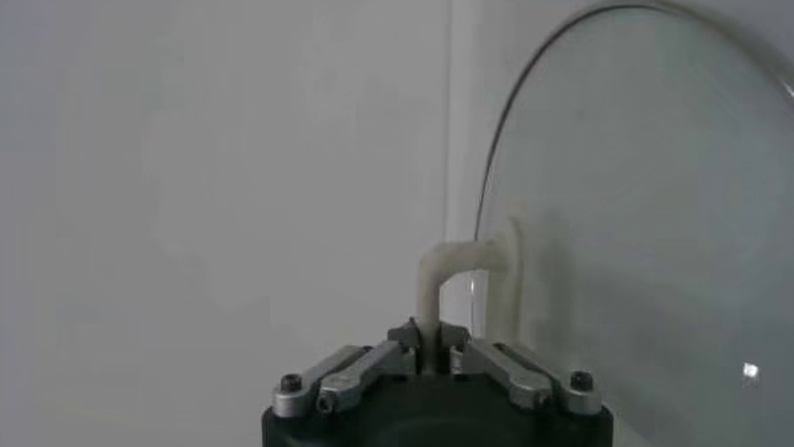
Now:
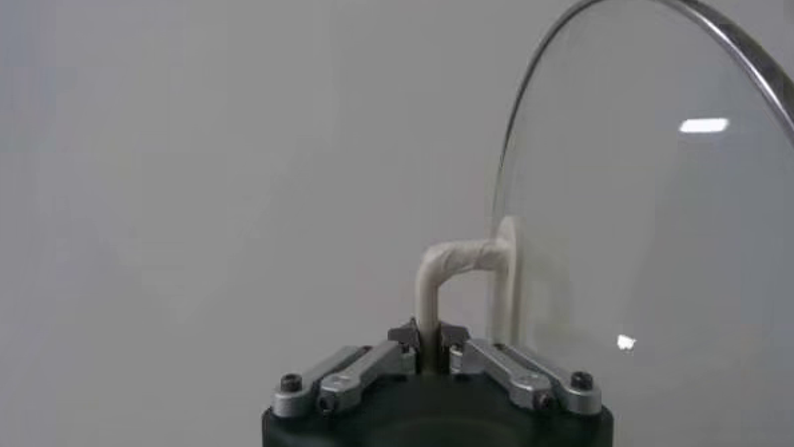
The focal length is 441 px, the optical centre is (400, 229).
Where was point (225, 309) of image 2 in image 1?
out of view
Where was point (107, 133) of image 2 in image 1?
out of view
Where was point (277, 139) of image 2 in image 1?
out of view
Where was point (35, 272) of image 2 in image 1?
out of view
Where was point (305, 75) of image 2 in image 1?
out of view
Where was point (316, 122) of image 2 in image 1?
out of view
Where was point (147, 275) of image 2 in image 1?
out of view
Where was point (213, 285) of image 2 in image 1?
out of view
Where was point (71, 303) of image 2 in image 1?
out of view
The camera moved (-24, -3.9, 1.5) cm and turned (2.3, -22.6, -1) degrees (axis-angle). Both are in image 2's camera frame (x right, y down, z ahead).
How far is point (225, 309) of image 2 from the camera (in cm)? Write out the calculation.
Same point in image 1: out of view, so can't triangulate
Depth: about 46.4 cm
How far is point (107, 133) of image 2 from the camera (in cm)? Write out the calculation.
Same point in image 1: out of view, so can't triangulate
Depth: about 48.2 cm
